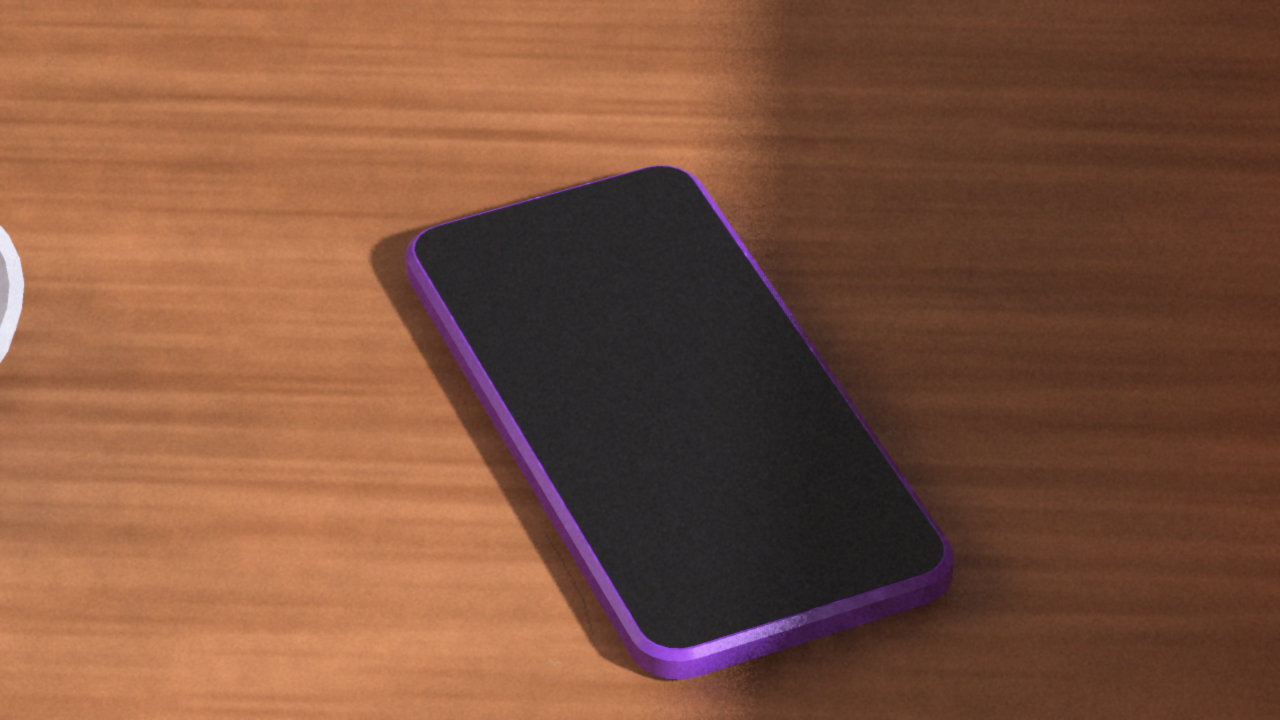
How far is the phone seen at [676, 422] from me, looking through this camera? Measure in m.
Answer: 0.863 m
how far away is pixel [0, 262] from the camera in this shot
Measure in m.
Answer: 0.884 m
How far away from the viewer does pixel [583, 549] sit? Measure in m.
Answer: 0.837 m
